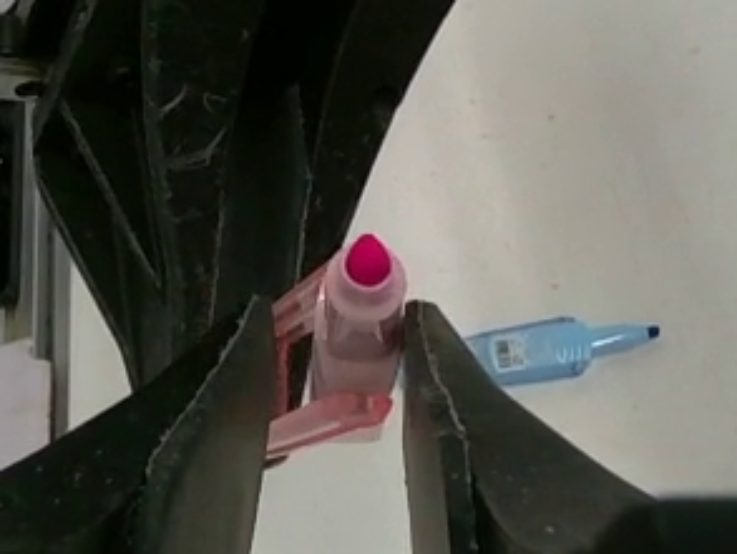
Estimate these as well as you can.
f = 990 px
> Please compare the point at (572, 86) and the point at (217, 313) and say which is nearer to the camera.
the point at (217, 313)
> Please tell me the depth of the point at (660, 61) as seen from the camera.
50.4 cm
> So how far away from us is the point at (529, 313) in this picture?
46.1 cm
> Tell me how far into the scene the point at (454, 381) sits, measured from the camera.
11.0 cm
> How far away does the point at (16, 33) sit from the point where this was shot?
20.6 cm
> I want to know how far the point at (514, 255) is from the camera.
47.5 cm
